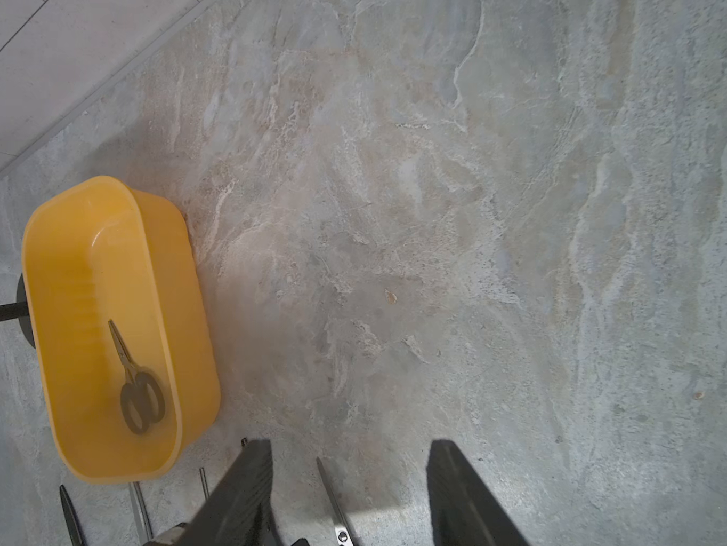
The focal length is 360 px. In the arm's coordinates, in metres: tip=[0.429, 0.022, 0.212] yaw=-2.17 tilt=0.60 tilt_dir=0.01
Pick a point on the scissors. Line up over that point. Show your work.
Scissors: pixel (142, 399)
Where the gripper would land: (443, 325)
Offset right in the picture ≈ -0.313 m
Offset up in the picture ≈ -0.094 m
Picture right, in the arm's axes = (cos(yaw), sin(yaw)) = (cos(-2.17), sin(-2.17)) = (-0.564, -0.826)
Picture up, in the arm's axes = (-sin(yaw), cos(yaw)) = (0.826, -0.564)
Move = offset right · picture right + offset up · picture up = -0.313 · (-0.564, -0.826) + (-0.094) · (0.826, -0.564) = (0.099, 0.312) m
Target = tip + move = (0.429, 0.022) + (0.099, 0.312) = (0.528, 0.334) m
Length of the move = √(0.099² + 0.312²) = 0.327 m
Already lined up (within 0.02 m)? 0.327 ≥ 0.02, so no
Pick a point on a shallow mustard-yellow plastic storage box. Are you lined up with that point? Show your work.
Shallow mustard-yellow plastic storage box: pixel (106, 241)
Where the gripper would land: (443, 325)
Offset right in the picture ≈ -0.367 m
Offset up in the picture ≈ 0.063 m
Picture right, in the arm's axes = (cos(yaw), sin(yaw)) = (cos(-2.17), sin(-2.17)) = (-0.564, -0.826)
Picture up, in the arm's axes = (-sin(yaw), cos(yaw)) = (0.826, -0.564)
Move = offset right · picture right + offset up · picture up = -0.367 · (-0.564, -0.826) + 0.063 · (0.826, -0.564) = (0.259, 0.268) m
Target = tip + move = (0.429, 0.022) + (0.259, 0.268) = (0.688, 0.290) m
Length of the move = √(0.259² + 0.268²) = 0.373 m
Lined up (within 0.02 m)? 0.373 ≥ 0.02, so no
